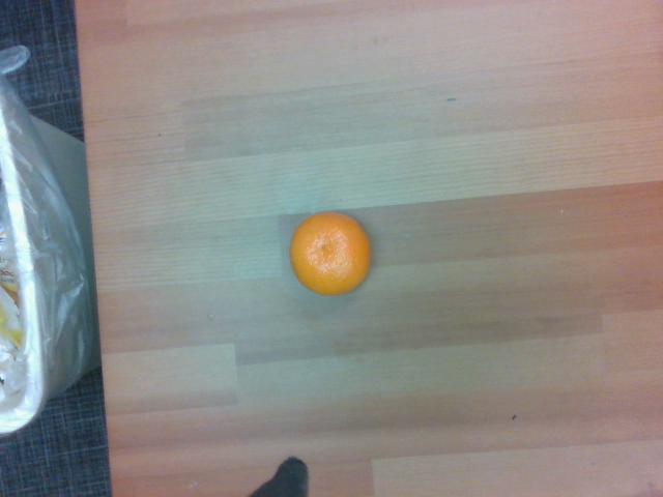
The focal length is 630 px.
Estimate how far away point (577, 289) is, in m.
0.402
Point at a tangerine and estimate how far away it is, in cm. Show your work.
Pixel: (328, 253)
Edges: (329, 212), (329, 295)
Size in the image = 295 - 212 = 83 px
Actual size ~ 5.1 cm
Distance = focal length * actual size / size in the image = 630 * 5.1 / 83 = 38.7 cm
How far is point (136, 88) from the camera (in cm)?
41.6
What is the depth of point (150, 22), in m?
0.416
